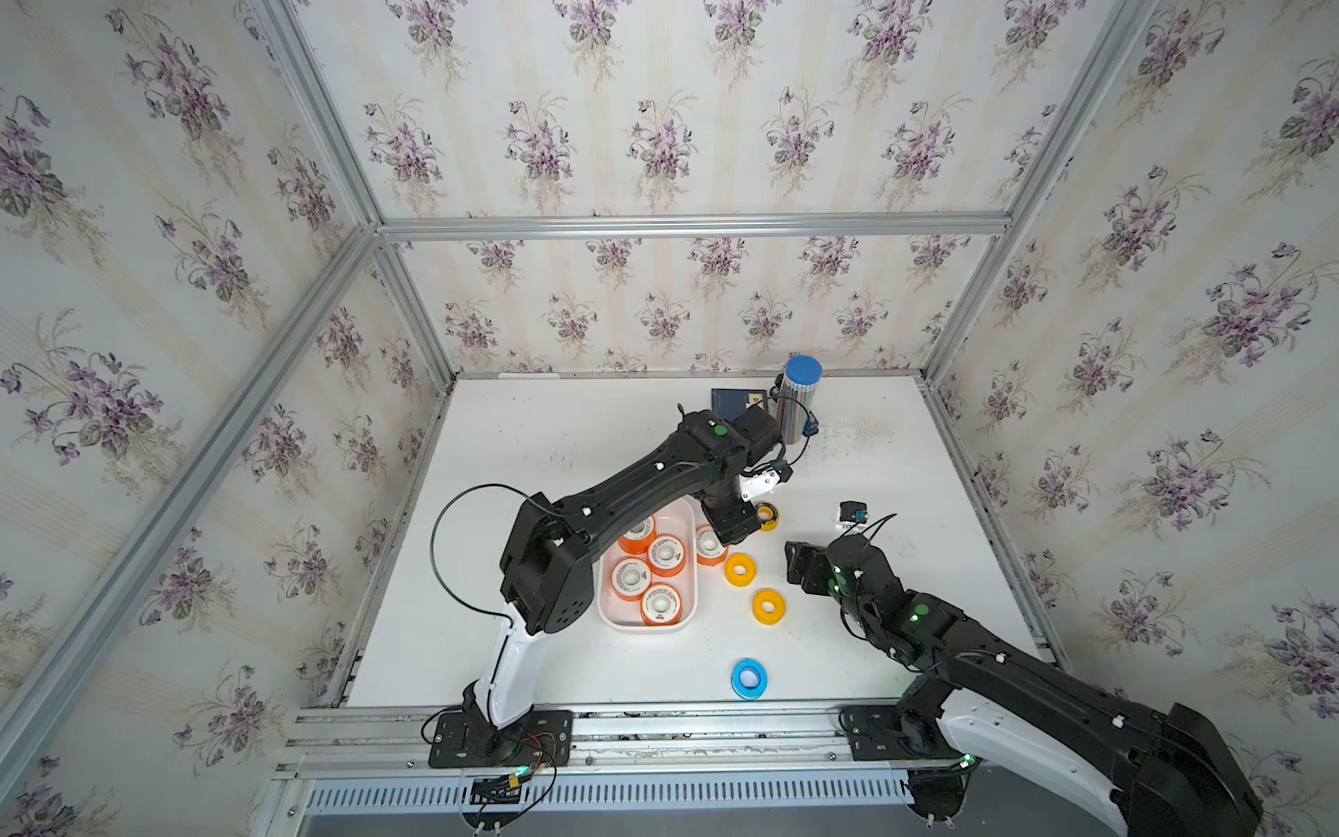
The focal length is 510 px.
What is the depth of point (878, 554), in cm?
62.4
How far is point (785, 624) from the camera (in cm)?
85.7
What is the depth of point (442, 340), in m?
1.187
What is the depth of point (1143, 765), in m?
0.416
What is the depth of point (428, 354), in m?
1.186
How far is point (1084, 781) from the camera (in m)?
0.491
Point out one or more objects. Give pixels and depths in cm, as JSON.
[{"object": "blue sealing tape roll", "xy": [749, 679], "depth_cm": 80.3}, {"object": "aluminium base rail", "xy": [745, 757], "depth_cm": 73.9}]
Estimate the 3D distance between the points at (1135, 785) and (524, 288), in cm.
113.4
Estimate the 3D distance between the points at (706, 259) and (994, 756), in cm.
91.3
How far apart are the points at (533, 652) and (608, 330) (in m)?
0.766
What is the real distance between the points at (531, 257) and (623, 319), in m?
0.235
